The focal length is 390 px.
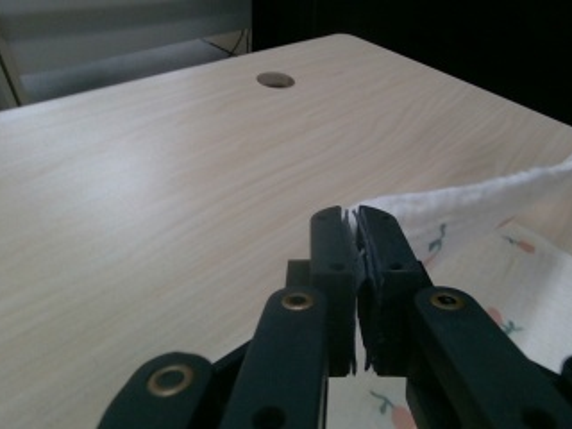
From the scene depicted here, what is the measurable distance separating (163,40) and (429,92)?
4.366 feet

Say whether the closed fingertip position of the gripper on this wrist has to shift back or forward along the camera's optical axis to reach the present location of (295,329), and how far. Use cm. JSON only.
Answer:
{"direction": "back", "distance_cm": 5.1}

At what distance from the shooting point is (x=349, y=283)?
72 mm

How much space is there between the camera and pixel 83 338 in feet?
0.74

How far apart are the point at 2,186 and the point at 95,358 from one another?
0.18 metres

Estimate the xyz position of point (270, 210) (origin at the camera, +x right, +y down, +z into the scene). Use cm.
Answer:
(-1.1, -0.4, 31.8)

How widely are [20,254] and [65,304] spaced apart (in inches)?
2.21

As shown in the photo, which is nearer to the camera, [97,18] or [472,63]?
[472,63]

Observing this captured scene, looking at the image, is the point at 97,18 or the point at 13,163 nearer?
the point at 13,163

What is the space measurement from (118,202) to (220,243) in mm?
90

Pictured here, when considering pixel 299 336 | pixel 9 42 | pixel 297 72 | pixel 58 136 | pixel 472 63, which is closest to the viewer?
pixel 299 336

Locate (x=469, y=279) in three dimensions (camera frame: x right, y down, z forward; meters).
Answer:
(0.138, 0.049, 0.281)

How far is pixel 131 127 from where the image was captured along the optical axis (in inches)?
15.33

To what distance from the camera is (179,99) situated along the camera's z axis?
0.44 m

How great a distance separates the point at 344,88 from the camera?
50.4cm

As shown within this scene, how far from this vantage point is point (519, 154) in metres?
0.42

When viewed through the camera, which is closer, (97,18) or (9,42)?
(9,42)

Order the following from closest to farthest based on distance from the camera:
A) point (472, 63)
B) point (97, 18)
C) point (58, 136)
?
1. point (58, 136)
2. point (472, 63)
3. point (97, 18)

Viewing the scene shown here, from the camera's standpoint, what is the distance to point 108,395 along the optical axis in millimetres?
204

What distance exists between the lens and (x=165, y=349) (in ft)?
0.73

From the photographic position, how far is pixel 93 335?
0.745 ft

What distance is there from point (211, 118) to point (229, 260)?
0.645 feet

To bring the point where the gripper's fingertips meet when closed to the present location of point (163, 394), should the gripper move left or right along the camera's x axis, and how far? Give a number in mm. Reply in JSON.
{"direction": "left", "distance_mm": 34}

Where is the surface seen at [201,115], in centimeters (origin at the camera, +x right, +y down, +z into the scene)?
(-8.9, -10.6, 41.9)

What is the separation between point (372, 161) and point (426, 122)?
12.8 cm

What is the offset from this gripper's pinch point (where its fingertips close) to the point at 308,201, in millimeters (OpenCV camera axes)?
(2, -19, 219)

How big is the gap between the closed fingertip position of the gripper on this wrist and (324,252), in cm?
3.7
